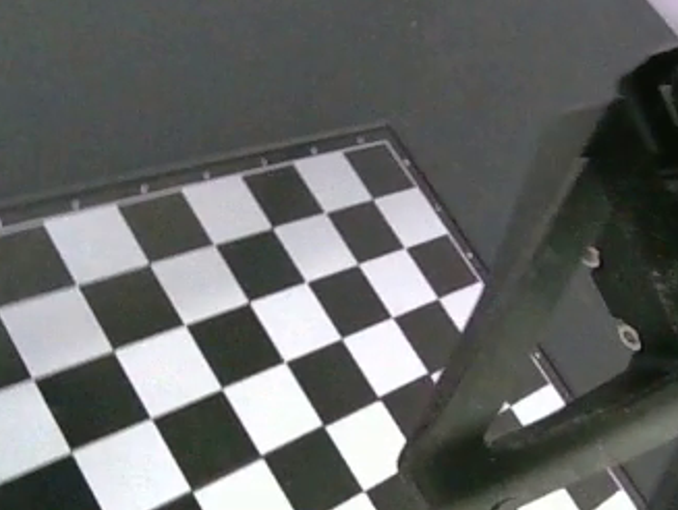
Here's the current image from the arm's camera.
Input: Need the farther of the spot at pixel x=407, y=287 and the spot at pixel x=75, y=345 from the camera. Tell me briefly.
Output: My answer is the spot at pixel x=407, y=287.
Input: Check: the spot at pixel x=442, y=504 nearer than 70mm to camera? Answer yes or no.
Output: No.
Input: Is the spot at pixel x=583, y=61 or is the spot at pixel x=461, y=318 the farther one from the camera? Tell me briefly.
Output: The farther one is the spot at pixel x=583, y=61.
